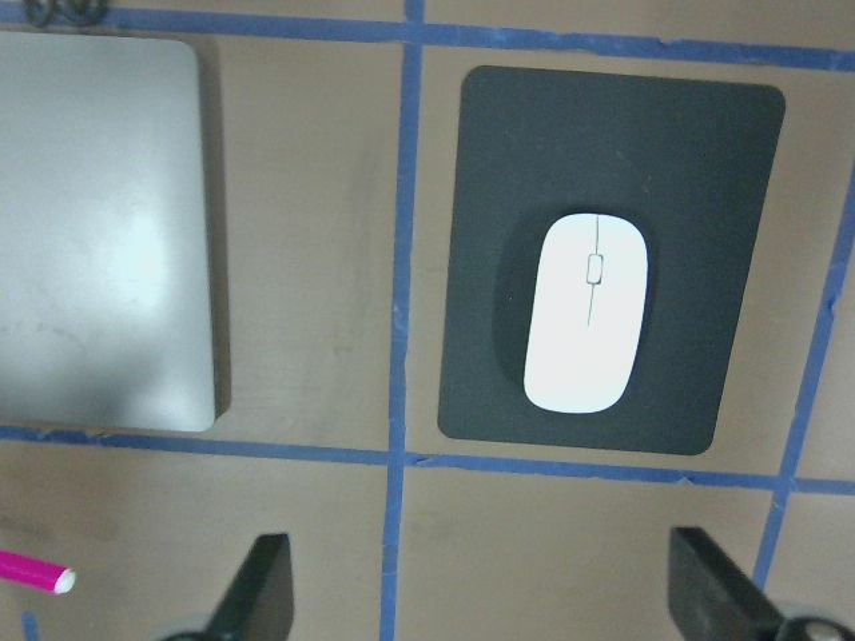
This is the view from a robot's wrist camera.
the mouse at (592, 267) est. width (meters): 0.06
